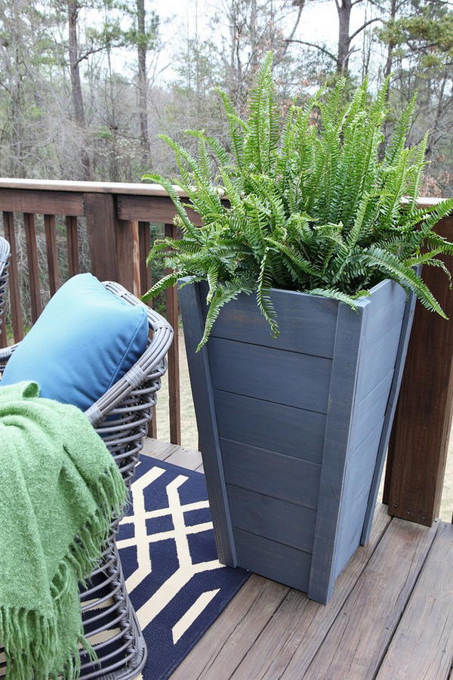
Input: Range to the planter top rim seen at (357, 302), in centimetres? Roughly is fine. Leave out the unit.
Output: 201
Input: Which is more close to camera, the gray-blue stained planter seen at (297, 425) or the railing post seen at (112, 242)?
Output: gray-blue stained planter
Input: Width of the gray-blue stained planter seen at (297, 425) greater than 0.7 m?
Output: no
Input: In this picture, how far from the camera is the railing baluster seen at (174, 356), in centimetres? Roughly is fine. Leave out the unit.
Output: 295
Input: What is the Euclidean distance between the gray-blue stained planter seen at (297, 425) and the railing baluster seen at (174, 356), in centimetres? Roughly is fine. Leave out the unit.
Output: 87
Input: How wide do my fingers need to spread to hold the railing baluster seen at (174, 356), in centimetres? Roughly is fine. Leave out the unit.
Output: 3
